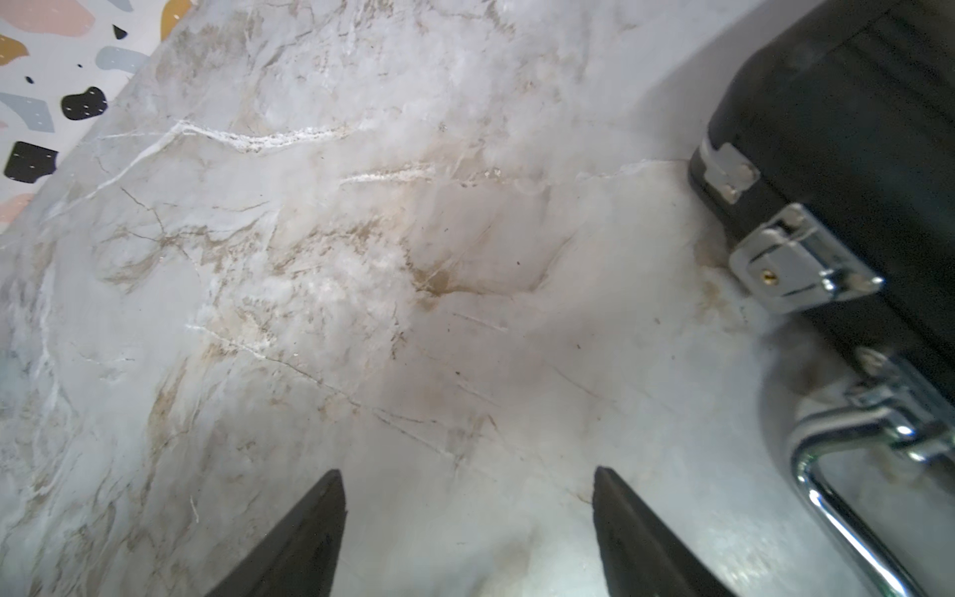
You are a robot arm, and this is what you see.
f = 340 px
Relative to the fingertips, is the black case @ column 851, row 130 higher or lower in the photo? Higher.
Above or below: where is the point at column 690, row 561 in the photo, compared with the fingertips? Below.
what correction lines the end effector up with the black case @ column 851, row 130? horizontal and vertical 3.5 inches right / 3.4 inches up.
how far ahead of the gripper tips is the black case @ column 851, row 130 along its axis About 1.0 inches.
